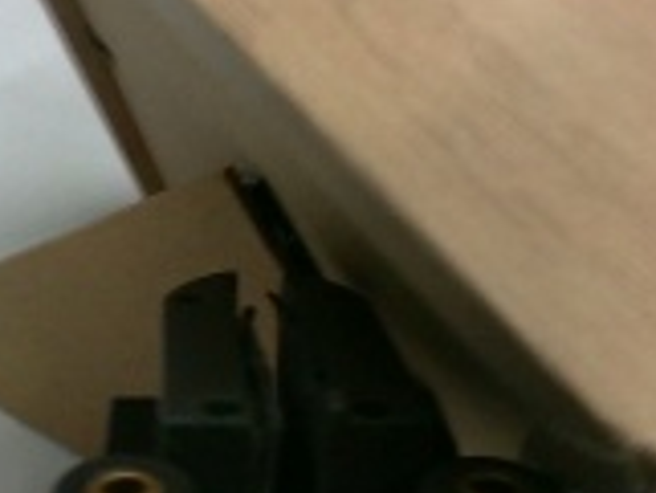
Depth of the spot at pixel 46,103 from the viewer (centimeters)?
22 cm
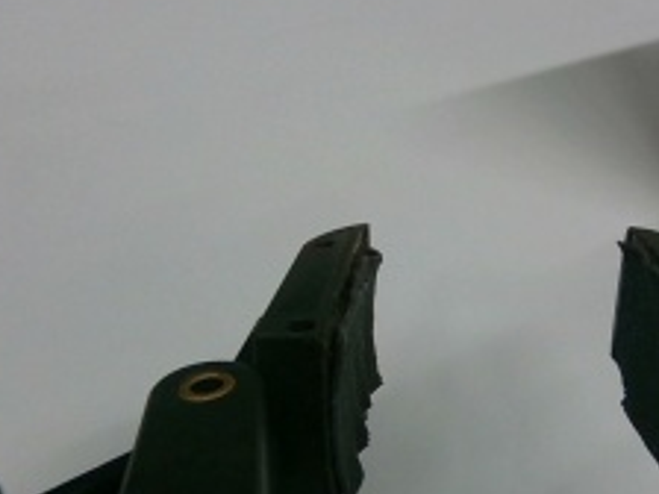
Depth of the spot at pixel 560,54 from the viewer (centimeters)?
28 cm
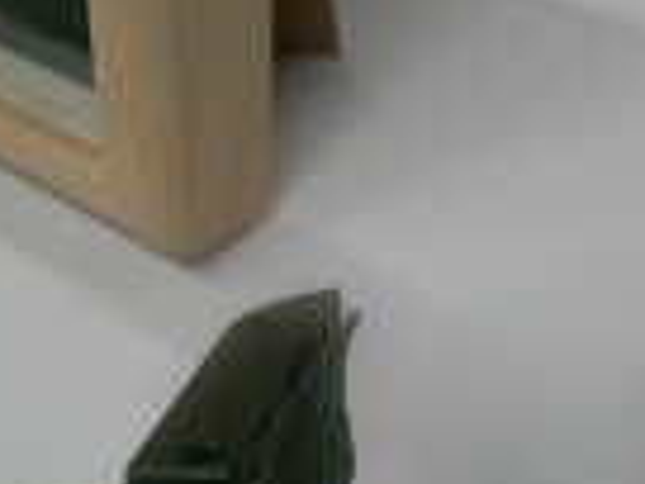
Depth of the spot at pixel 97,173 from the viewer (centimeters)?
21 cm
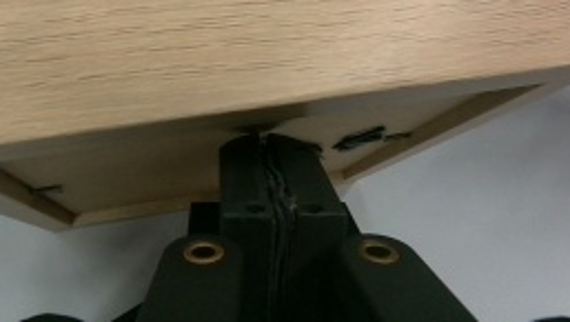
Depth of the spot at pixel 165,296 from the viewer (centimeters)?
6 cm
